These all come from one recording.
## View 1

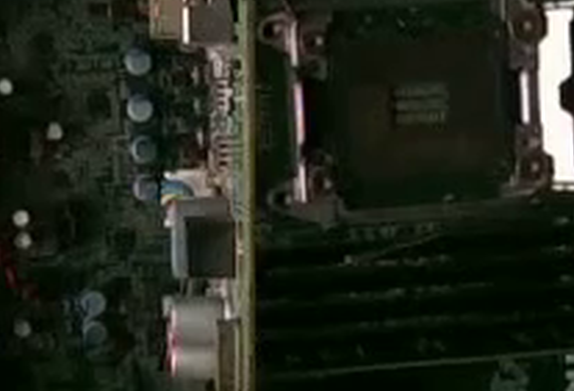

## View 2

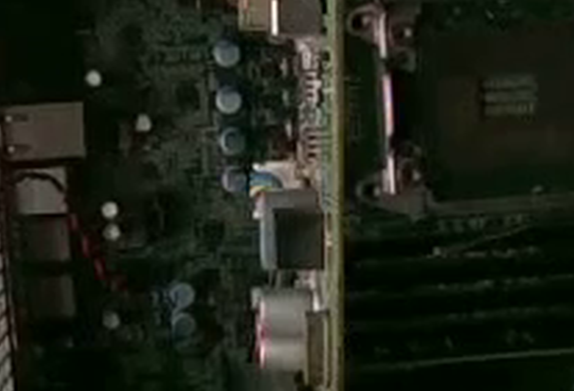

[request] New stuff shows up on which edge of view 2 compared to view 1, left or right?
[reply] left
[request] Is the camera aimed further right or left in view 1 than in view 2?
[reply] right
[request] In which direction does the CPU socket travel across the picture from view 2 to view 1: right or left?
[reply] left
